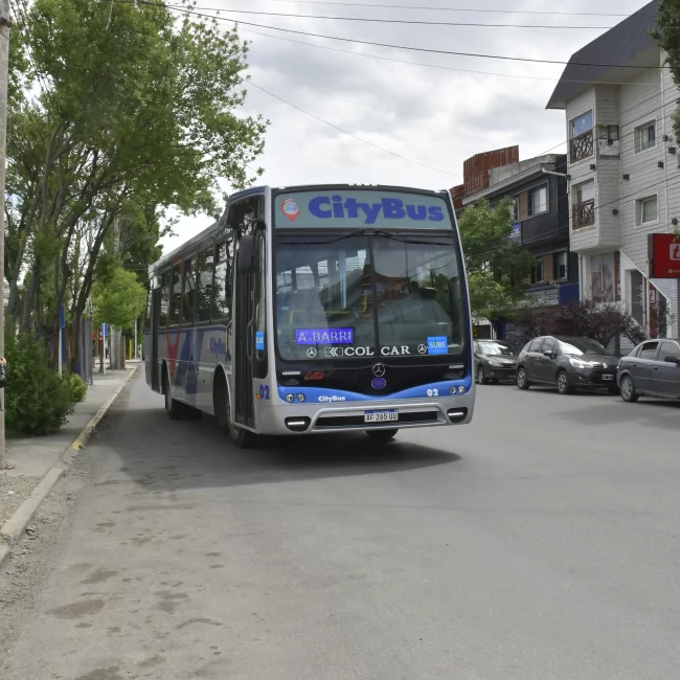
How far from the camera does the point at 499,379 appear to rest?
32020mm

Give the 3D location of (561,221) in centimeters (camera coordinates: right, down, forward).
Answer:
(935, -502, 3935)

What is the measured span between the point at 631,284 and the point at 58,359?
20476 mm

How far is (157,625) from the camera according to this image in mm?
5128

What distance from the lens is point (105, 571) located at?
642cm

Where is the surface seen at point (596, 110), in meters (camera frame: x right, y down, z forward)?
(9.76, -8.72, 35.35)

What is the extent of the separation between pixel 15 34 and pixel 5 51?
6457mm

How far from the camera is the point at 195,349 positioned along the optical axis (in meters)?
15.4

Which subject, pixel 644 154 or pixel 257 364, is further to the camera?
pixel 644 154

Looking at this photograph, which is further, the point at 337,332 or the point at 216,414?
the point at 216,414

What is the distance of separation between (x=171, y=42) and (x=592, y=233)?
20.7m

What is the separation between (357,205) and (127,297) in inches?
1328

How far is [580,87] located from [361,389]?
28.6 metres

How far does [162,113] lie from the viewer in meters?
18.7

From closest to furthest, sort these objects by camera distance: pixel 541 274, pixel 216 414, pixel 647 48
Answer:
pixel 216 414, pixel 647 48, pixel 541 274

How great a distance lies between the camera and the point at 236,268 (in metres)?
11.6

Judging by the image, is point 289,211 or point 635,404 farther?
point 635,404

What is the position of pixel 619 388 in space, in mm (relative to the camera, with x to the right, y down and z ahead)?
(6810, 1183, 22700)

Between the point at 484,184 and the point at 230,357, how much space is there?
40.1m

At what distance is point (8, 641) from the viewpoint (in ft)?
16.4

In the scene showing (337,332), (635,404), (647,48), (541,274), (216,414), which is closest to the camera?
(337,332)

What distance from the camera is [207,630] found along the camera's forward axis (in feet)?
16.4

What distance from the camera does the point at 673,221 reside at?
28.3 m
